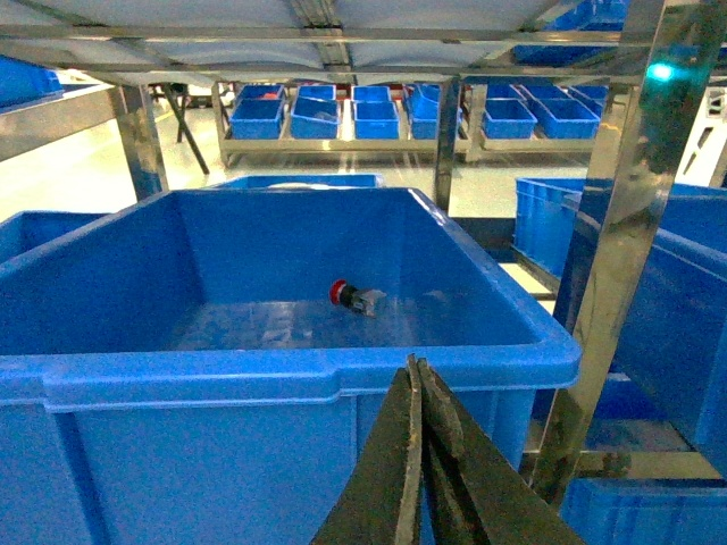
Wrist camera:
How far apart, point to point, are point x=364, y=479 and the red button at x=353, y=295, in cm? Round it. 57 centimeters
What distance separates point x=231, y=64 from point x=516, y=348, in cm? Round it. 62 centimeters
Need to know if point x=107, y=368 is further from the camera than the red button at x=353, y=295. no
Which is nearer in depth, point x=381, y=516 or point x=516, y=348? point x=381, y=516
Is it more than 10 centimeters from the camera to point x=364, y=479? no
